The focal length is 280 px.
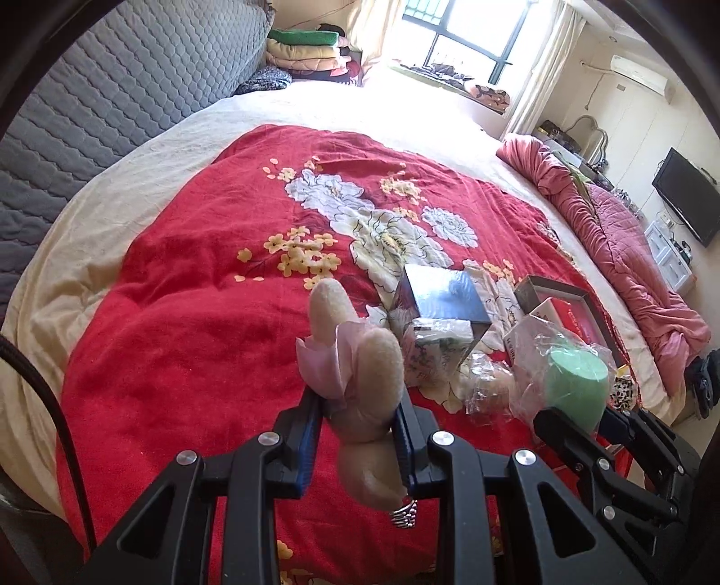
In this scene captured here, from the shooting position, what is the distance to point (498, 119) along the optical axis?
219.0cm

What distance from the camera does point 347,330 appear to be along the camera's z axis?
0.319ft

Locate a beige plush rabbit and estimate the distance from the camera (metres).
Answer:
(360,373), 0.092 metres

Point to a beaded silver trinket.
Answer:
(403, 515)

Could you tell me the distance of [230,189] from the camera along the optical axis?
13.43 inches

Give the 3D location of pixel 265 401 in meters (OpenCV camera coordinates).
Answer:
(-0.074, 0.069, 0.205)

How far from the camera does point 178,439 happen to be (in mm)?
159

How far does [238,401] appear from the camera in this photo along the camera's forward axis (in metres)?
0.197

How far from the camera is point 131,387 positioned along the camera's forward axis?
16.0 centimetres

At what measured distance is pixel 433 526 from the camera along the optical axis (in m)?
0.171

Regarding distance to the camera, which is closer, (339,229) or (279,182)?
(339,229)

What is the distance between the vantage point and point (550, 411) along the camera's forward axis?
10.8 cm

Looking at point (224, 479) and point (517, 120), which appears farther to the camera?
point (517, 120)

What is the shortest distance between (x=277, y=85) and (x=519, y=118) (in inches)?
102.14

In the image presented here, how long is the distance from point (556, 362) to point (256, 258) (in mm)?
292

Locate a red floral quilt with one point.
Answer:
(188, 278)

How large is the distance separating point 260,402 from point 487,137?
187.4 centimetres

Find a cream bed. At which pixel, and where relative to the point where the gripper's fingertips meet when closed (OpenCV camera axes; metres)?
[148,147], offset (-0.457, -0.400, 0.258)

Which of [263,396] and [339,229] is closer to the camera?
[263,396]

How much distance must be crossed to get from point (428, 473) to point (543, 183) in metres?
1.218

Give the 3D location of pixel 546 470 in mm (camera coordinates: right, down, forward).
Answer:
(54, 44, 55)
